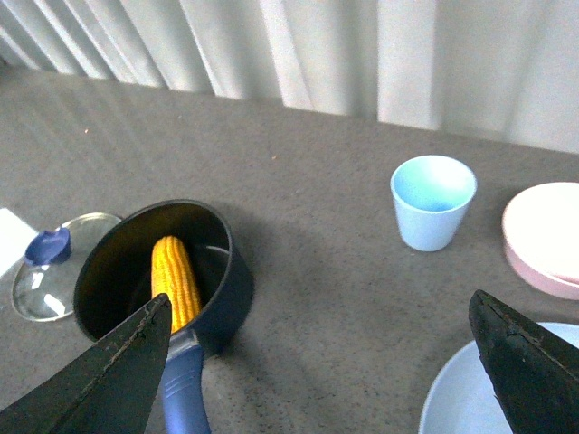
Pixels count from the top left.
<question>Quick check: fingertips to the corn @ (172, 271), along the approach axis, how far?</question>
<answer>Roughly 23.0 cm</answer>
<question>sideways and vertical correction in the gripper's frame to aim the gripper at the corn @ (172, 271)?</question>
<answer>Left by 13.4 cm, down by 17.0 cm</answer>
